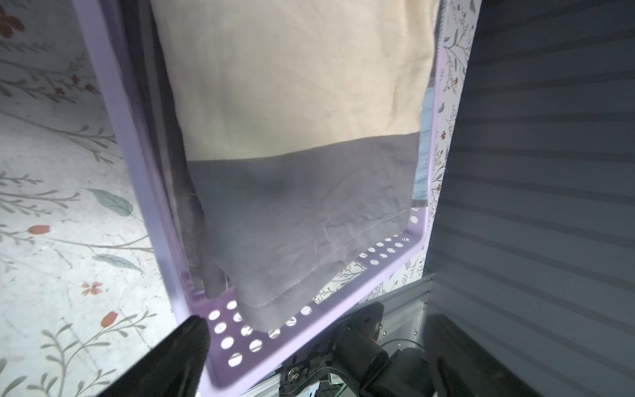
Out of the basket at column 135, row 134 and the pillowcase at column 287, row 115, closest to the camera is the basket.
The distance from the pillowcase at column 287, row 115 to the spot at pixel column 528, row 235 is 49.0 cm.
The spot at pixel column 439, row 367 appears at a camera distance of 8.6 cm.
